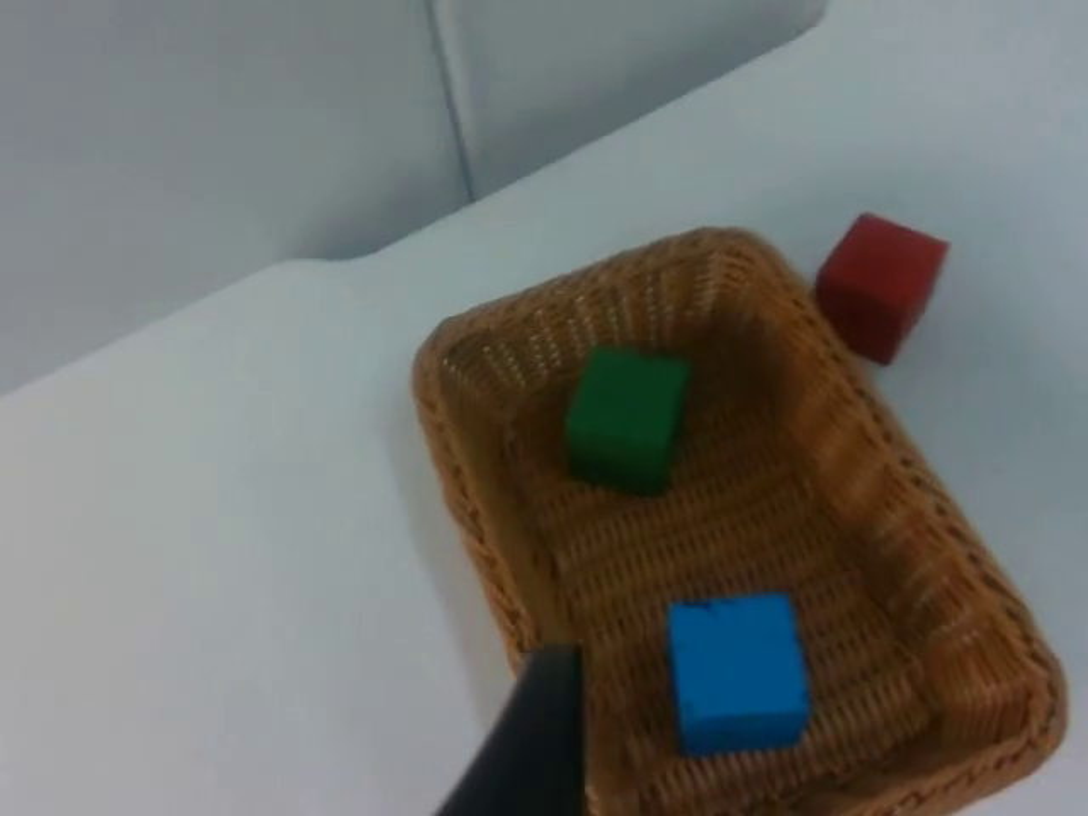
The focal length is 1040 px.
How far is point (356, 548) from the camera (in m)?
0.535
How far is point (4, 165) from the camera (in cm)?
51.1
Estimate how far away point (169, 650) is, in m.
0.516
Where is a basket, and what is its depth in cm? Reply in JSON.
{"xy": [468, 364], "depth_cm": 52.5}
